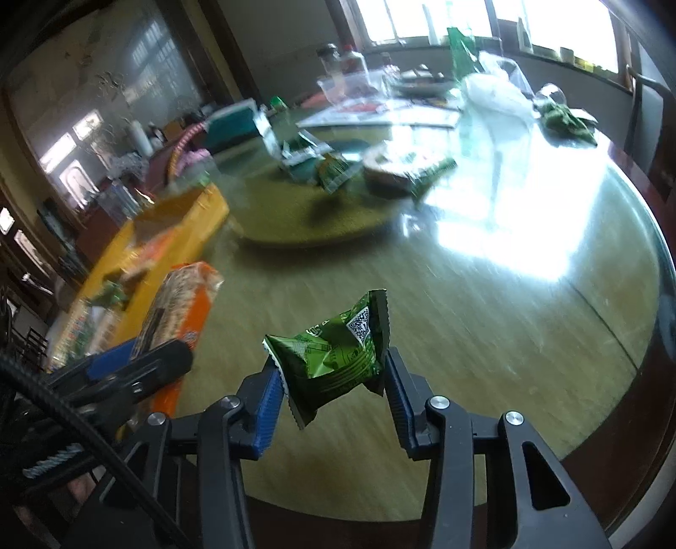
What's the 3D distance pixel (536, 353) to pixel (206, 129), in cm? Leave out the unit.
67.7
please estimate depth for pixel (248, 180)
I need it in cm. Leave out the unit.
36.7
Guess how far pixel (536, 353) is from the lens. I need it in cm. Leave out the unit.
13.3
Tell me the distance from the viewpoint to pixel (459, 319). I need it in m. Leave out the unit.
0.168
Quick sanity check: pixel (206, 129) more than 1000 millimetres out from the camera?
no
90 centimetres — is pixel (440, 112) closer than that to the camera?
yes
